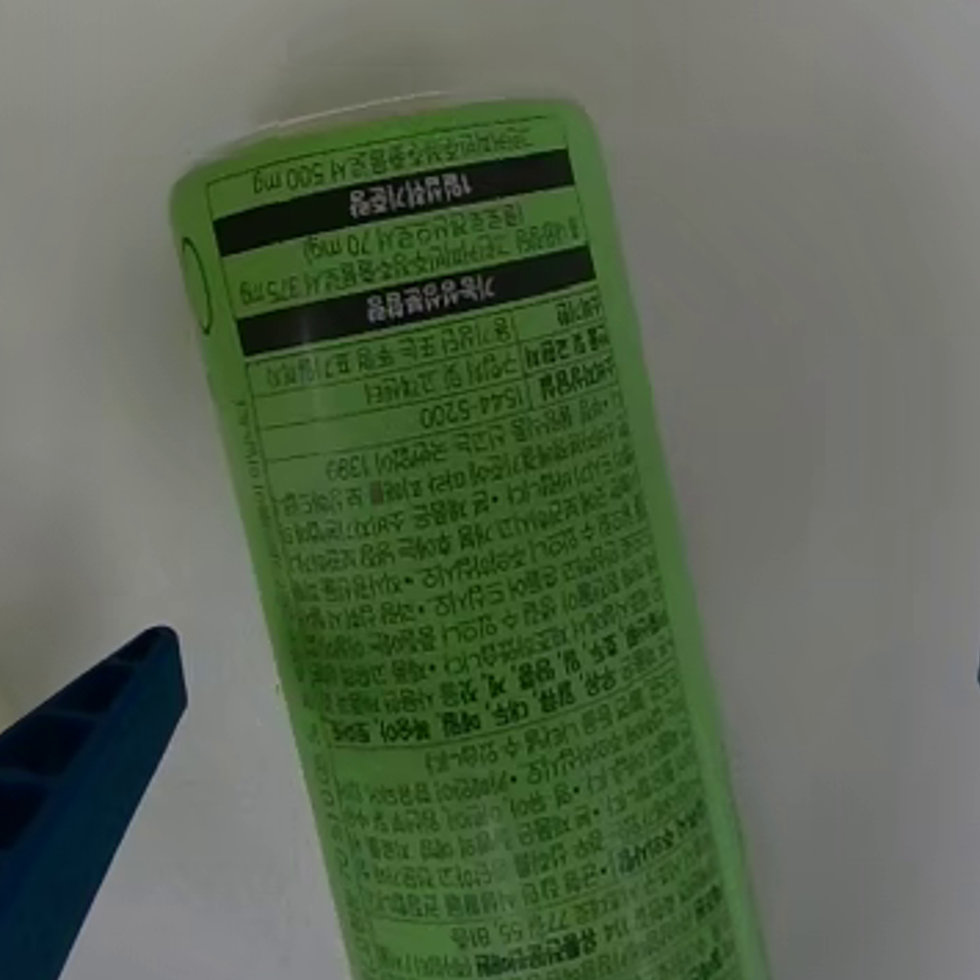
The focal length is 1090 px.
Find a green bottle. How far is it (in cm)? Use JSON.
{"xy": [434, 401], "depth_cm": 13.4}
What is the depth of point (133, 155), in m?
0.19
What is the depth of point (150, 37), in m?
0.19
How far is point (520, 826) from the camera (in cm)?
13.7
